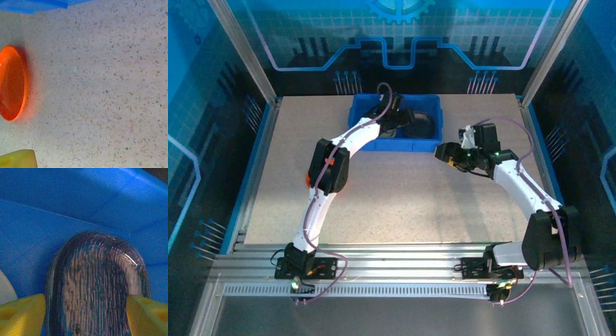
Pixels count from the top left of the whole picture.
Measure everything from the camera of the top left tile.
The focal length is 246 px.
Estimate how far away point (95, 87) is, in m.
0.331
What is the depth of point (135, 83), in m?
0.283
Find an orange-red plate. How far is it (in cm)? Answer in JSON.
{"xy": [10, 81], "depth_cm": 50.8}
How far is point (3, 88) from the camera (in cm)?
52.0
